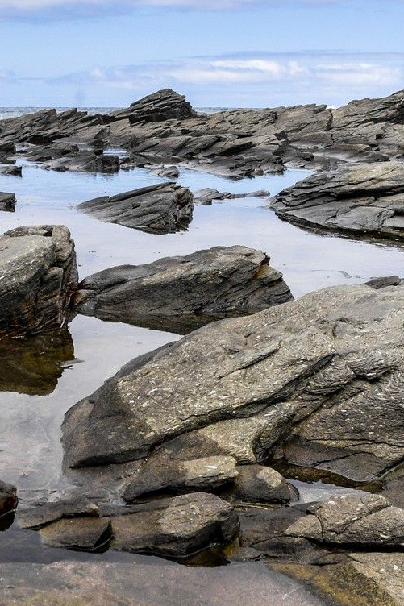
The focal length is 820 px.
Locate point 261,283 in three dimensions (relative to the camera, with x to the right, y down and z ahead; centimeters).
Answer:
(166, -52, 2361)

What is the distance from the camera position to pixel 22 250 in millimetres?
21326

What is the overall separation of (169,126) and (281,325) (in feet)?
220

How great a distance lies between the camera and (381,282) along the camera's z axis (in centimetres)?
2228

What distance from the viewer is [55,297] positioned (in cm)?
2100

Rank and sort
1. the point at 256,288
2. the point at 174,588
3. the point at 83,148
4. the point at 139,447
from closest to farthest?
the point at 174,588
the point at 139,447
the point at 256,288
the point at 83,148

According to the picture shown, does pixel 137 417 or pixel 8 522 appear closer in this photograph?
pixel 8 522

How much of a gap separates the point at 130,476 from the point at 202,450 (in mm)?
1213

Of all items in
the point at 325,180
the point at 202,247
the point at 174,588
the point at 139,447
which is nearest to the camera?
the point at 174,588

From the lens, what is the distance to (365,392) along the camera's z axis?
1379 centimetres

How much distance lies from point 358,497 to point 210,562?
244 centimetres

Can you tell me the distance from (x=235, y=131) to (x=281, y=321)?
61778 mm

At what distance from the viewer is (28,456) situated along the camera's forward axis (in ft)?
42.8

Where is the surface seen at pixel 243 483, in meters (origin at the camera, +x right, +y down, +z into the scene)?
(0.59, 2.63, 11.79)

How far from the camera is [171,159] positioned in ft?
226

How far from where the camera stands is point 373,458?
1291cm

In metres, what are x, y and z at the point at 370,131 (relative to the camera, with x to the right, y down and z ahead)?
(14.22, -14.44, 72.89)

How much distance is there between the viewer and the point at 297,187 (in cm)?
4403

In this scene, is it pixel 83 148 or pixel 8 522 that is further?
pixel 83 148

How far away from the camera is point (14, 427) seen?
14225 mm

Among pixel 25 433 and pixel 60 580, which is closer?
pixel 60 580

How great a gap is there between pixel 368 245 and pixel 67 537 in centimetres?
2565

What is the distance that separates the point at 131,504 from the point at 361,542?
10.7 feet
